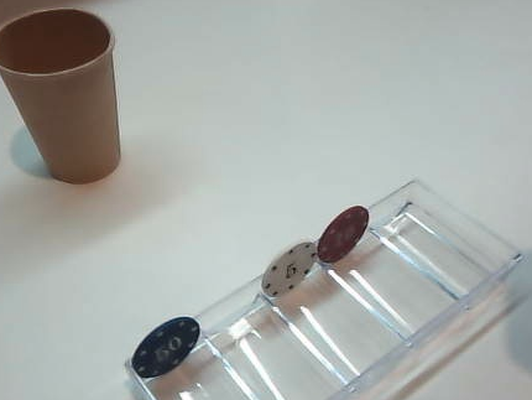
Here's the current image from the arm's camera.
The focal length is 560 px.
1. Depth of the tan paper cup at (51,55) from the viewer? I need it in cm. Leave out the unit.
36.5
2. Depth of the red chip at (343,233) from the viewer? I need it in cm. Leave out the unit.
31.7
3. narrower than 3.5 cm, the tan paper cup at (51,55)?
No
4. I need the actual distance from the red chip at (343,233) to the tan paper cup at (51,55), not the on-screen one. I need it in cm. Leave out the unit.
21.8
